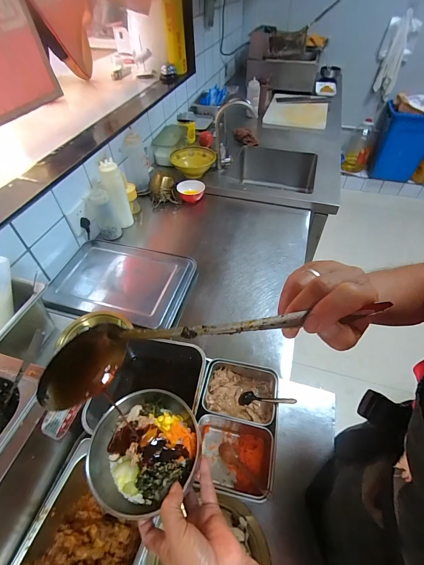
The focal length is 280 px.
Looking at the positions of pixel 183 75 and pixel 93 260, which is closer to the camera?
pixel 93 260

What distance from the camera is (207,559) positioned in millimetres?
260

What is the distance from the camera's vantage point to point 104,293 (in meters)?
0.76

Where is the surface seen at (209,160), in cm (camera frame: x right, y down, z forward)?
(-1.2, -50.0, 116.4)

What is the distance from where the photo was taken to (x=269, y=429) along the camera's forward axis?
50.2 cm

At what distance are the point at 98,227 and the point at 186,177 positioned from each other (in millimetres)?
432

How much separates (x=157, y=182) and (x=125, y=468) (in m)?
0.94

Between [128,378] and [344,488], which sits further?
[128,378]

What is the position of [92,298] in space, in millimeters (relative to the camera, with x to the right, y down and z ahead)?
(-320, 42, 758)

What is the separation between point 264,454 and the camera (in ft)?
1.66

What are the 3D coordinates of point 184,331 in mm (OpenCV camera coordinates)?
(-21, 37, 212)

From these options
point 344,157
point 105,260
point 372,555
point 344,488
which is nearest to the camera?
point 372,555

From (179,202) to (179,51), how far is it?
895 millimetres

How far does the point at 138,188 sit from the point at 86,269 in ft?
1.46

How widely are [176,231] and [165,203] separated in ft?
0.37

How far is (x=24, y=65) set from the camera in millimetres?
645

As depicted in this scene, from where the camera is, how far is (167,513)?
0.947 ft

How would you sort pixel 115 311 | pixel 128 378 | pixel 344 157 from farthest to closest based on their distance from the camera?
pixel 344 157 → pixel 115 311 → pixel 128 378

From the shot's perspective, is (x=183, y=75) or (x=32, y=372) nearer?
(x=32, y=372)

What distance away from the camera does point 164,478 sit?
12.89 inches

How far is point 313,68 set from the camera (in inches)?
72.74

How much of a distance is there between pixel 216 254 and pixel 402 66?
2.27 metres

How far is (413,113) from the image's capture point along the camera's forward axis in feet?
6.23
